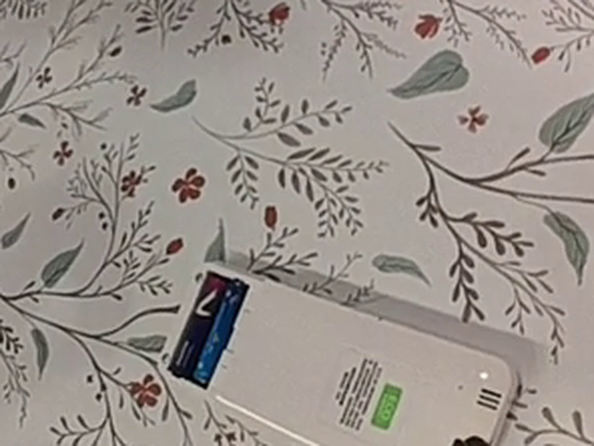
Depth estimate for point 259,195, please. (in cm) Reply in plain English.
Point 259,195 sits about 29.5 centimetres away.
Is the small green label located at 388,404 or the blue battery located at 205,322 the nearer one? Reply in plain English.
The small green label is in front.
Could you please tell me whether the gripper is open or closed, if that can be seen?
Can't tell; no gripper is clearly visible
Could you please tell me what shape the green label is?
Roughly rectangular
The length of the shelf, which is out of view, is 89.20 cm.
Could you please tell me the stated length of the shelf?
89.20 cm
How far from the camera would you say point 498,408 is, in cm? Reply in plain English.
About 21.0 centimetres from the camera.
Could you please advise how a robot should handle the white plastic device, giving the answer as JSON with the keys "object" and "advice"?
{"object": "white plastic device", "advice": "Grip it gently by its opposite sides, lift it slowly and avoid pressing on any exposed parts."}
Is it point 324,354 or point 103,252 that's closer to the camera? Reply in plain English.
Point 324,354 is the nearer one.
